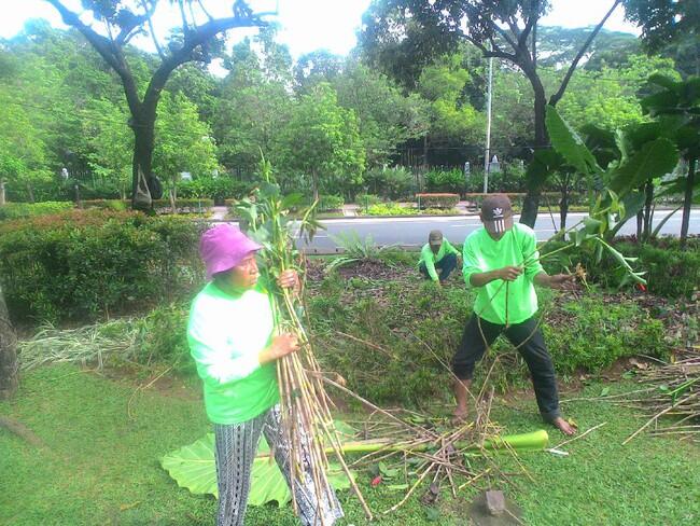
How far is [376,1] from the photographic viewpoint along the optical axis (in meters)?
9.53

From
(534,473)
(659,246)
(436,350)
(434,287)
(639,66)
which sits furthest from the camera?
(639,66)

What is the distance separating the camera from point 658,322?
4238 millimetres

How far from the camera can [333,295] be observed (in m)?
5.23

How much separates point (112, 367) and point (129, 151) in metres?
19.8

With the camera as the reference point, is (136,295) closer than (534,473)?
No

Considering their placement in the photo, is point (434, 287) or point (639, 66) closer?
point (434, 287)

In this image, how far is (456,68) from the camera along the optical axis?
29984mm

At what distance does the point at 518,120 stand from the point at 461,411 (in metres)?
28.3

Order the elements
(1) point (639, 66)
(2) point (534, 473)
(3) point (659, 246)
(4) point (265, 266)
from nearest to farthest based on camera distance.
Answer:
(4) point (265, 266), (2) point (534, 473), (3) point (659, 246), (1) point (639, 66)

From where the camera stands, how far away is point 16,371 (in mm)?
3957

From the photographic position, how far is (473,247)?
3.02 meters

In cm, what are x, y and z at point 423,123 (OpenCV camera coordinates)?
(424, -801, 2777)

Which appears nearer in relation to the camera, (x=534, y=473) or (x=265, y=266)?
(x=265, y=266)

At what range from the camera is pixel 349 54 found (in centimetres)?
3030

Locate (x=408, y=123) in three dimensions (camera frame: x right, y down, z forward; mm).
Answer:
(3384, -8041, 27875)

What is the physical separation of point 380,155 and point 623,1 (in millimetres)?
18994

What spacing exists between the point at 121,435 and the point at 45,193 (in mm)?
29880

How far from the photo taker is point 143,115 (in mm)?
9211

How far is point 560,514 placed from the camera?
247cm

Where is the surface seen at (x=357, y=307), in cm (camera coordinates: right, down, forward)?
(7, 44, 472)

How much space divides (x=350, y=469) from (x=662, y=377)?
259 cm

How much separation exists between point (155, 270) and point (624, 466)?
16.0ft
